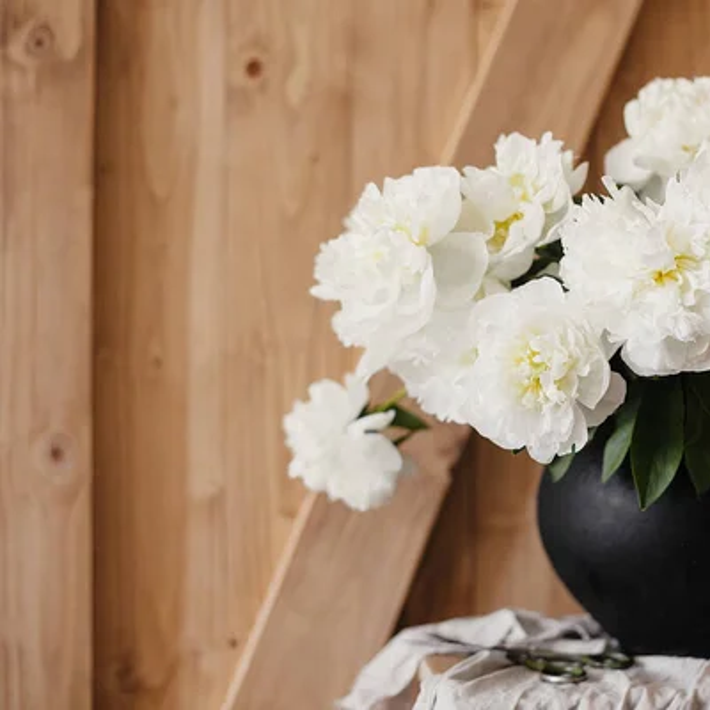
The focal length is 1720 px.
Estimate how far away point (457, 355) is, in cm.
127.4
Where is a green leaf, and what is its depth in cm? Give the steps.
Pixel: (657, 439)
Edges: (646, 508), (666, 378)
Apparent span = √((666 − 646)² + (508 − 378)²) = 132 px
True span ≈ 9.7 cm
Depth = focal length × true span / apparent span = 1720 × 9.7 / 132 = 126.4 cm
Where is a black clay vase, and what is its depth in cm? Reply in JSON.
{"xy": [702, 538], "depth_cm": 132.0}
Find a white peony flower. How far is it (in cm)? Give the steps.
Pixel: (400, 263)
Edges: (348, 345), (457, 171)
Apparent span = √((457 − 348)² + (345 − 171)²) = 205 px
True span ≈ 15.0 cm
Depth = focal length × true span / apparent span = 1720 × 15.0 / 205 = 125.9 cm
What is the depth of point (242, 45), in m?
1.619
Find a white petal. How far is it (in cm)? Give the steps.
Pixel: (458, 267)
Edges: (449, 306), (465, 233)
Apparent span = √((465 − 449)² + (306 − 233)²) = 75 px
True span ≈ 5.5 cm
Depth = focal length × true span / apparent span = 1720 × 5.5 / 75 = 126.1 cm
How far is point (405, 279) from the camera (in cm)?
124.4
